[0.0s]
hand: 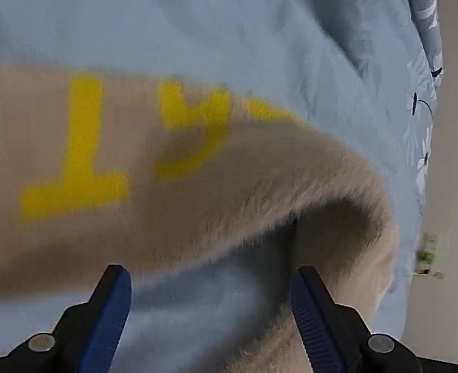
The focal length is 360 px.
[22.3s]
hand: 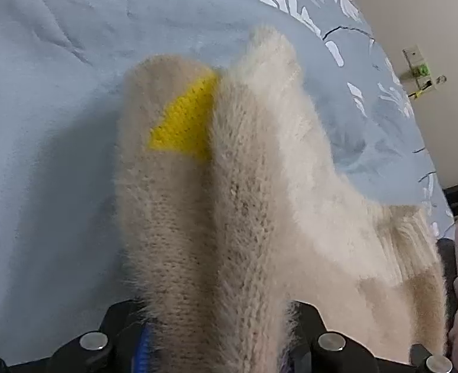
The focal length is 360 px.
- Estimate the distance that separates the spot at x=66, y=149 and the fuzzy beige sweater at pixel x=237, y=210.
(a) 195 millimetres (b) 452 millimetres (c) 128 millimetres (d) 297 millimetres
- c
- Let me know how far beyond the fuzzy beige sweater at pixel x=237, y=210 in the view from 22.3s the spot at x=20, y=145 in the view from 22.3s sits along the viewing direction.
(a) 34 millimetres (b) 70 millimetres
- b
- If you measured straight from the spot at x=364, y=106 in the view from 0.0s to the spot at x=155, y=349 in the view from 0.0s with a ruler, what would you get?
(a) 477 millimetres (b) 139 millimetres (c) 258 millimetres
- c
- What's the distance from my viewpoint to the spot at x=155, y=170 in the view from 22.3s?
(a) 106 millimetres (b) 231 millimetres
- a
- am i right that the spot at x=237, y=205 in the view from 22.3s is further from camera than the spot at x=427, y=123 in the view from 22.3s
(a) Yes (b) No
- b
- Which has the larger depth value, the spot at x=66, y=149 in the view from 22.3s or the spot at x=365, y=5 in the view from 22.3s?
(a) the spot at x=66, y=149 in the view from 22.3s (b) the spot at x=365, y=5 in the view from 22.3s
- b
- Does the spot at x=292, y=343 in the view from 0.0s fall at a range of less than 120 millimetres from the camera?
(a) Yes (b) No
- b
